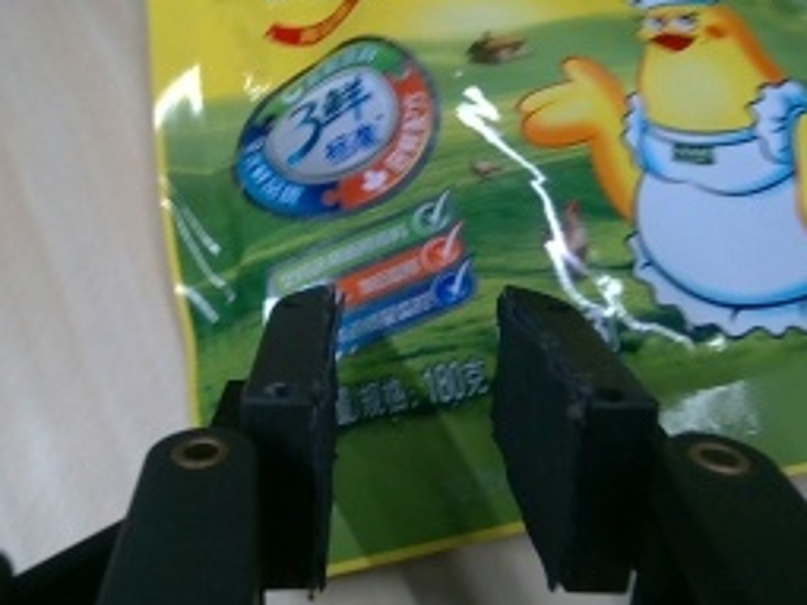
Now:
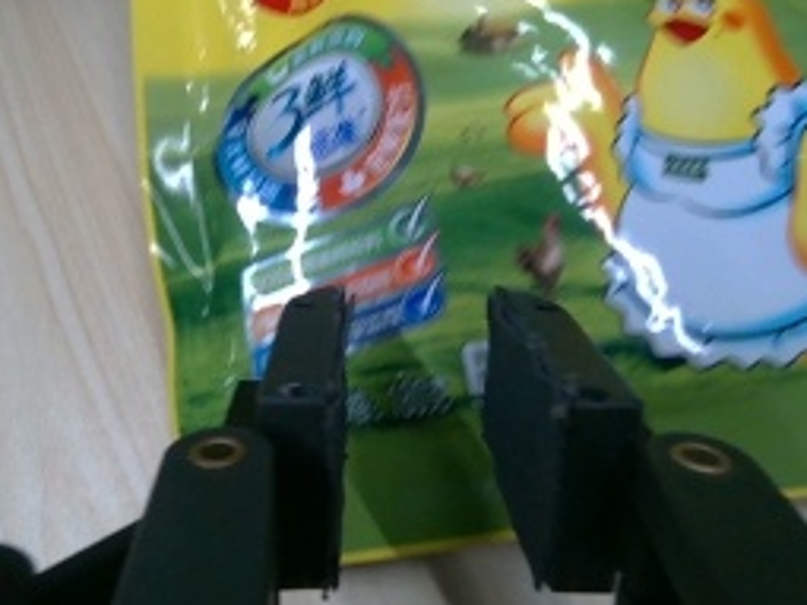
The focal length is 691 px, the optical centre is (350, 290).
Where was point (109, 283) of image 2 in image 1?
[17, 377]
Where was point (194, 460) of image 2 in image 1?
on the gripper
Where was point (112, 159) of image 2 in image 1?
[25, 219]
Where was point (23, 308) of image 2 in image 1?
out of view
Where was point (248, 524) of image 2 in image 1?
on the gripper
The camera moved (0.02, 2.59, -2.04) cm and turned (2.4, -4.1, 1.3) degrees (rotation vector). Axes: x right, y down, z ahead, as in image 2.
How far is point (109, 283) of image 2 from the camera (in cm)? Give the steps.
Match in image 1: (17, 377)
Lens distortion: small
Without the rotation = (17, 377) rotated by (-2.4, 4.1, -1.3) degrees = (76, 410)
Parallax in y = 410 - 283 = 127 px
Pixels from centre = 410 - 290 = 120 px
Depth = (focal length * move down - pixels from centre * move ahead) / parallax = (691 * 2.59 - 120 * (-2.04)) / 127 = (1789.69 - (-244.8)) / 127 = 2034.49 / 127 = 16.0 cm
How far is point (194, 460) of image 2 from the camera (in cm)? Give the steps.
Match in image 1: it moves with the camera, so can't triangulate
Depth ~ 6.5 cm
